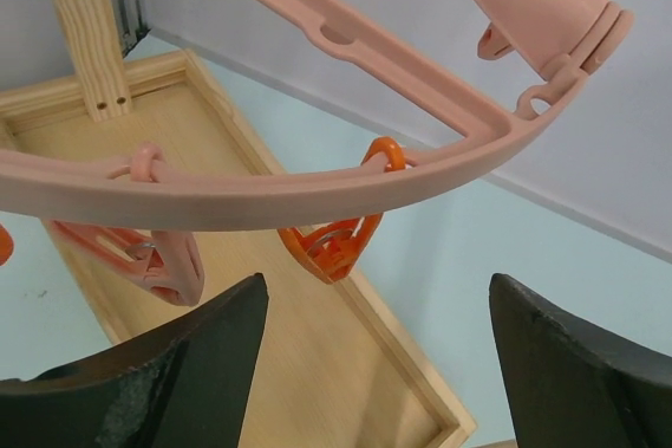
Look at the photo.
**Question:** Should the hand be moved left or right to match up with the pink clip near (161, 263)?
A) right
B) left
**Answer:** B

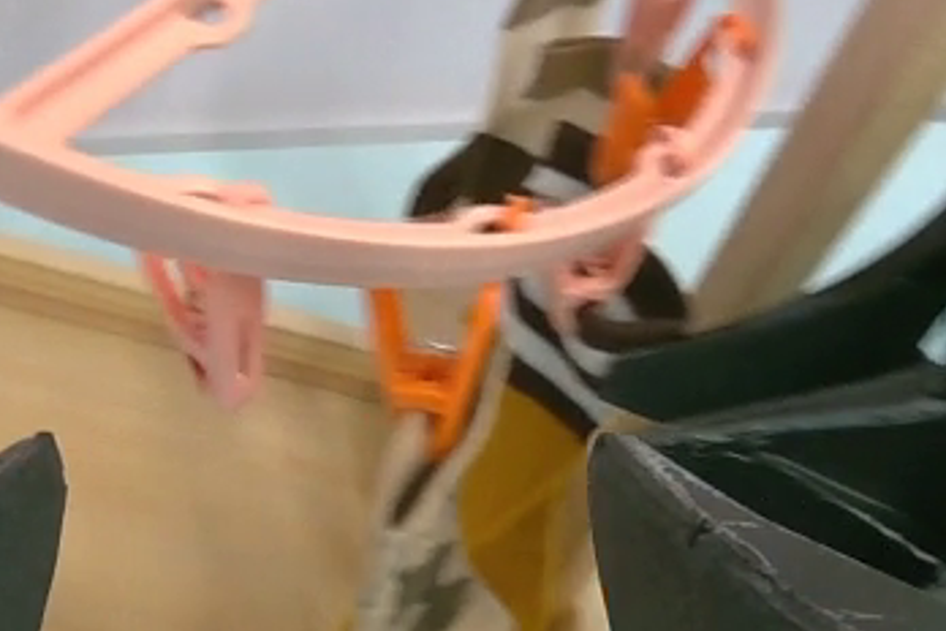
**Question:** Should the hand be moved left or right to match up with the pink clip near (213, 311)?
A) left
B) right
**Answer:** A

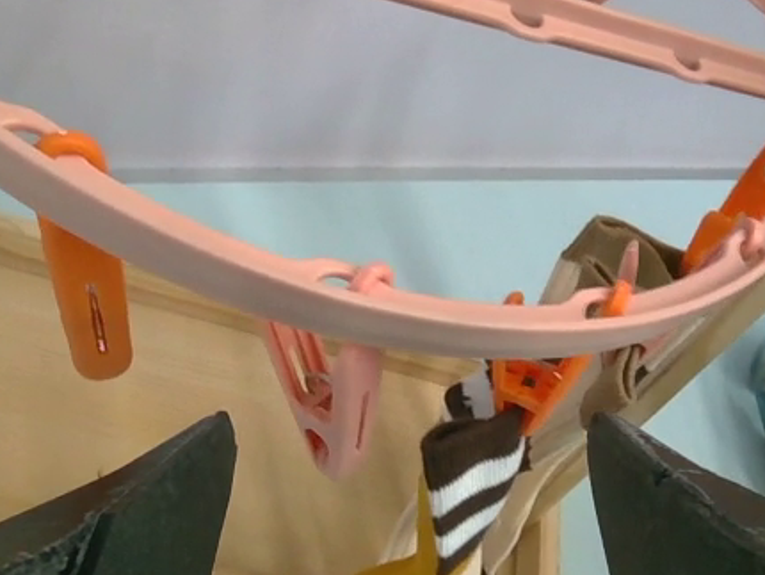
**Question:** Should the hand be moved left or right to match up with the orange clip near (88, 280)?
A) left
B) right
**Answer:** A

